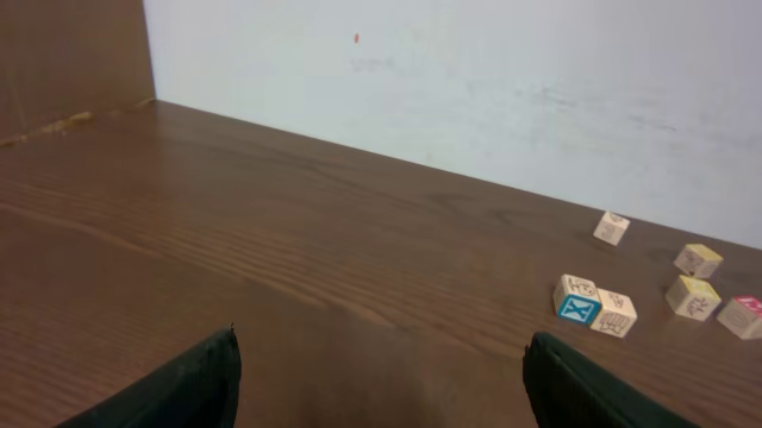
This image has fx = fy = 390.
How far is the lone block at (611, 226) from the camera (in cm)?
49.4
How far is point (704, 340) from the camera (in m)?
0.37
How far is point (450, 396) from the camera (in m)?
0.28
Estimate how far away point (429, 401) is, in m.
0.27
